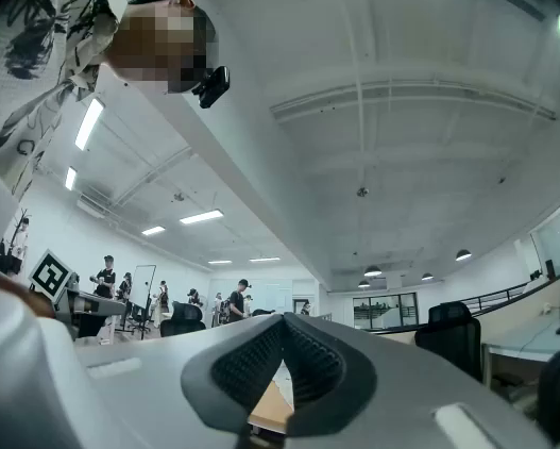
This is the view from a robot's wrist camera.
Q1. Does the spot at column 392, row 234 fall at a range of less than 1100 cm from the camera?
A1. Yes.

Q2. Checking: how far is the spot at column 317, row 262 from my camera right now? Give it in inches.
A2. 151.7

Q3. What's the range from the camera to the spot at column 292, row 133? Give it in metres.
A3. 2.344

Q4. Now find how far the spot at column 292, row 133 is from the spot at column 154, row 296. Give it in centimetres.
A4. 617.2

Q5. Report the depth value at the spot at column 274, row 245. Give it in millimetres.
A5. 6073

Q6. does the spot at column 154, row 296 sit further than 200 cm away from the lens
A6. Yes.

